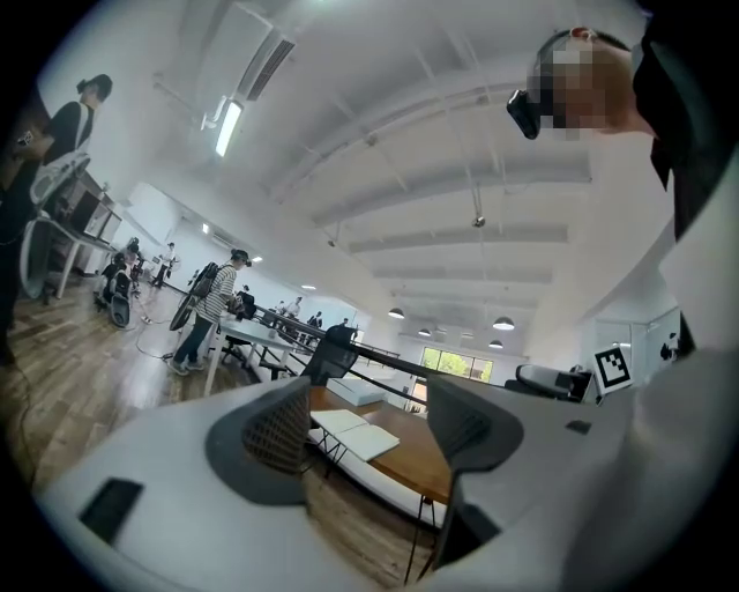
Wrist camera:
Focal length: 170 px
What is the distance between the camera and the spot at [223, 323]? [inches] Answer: ~54.1 inches
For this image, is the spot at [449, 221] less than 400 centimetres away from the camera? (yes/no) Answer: Yes
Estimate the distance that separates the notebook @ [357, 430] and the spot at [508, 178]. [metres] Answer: ~3.122 metres
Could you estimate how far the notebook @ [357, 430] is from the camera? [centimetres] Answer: ~53.5 centimetres
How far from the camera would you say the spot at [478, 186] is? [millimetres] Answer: ~2054 millimetres
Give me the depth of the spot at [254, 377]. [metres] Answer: ~2.109 metres
